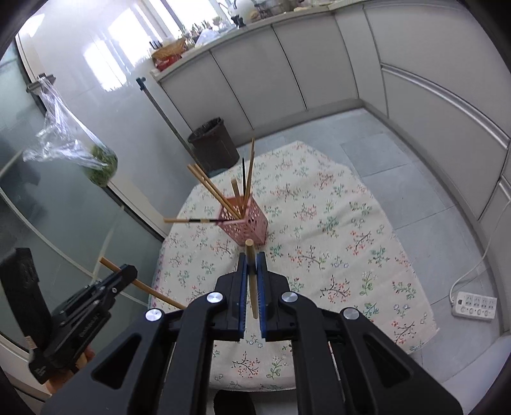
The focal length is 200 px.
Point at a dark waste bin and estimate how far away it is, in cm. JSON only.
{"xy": [215, 150], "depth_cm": 116.8}
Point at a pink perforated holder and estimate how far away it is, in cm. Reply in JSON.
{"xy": [252, 226], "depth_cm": 41.3}
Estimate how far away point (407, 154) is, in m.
0.718
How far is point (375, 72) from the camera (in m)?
0.684
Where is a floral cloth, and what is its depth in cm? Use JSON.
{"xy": [334, 244], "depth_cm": 37.2}
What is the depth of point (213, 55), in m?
0.909
